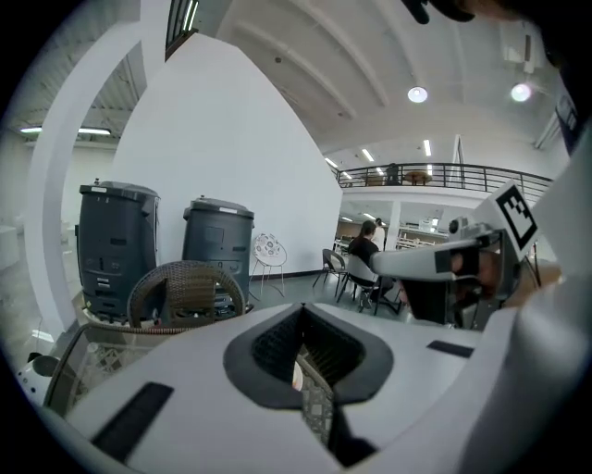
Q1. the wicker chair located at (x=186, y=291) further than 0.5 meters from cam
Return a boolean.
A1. true

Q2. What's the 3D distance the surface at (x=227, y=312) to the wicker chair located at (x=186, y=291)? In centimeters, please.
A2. roughly 62.0 centimeters

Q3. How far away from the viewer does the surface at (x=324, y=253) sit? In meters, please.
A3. roughly 2.383 meters

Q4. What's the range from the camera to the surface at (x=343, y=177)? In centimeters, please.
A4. roughly 594.3 centimeters

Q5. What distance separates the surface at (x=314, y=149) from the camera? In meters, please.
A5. roughly 2.513 meters

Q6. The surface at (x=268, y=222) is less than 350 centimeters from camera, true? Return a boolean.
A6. true

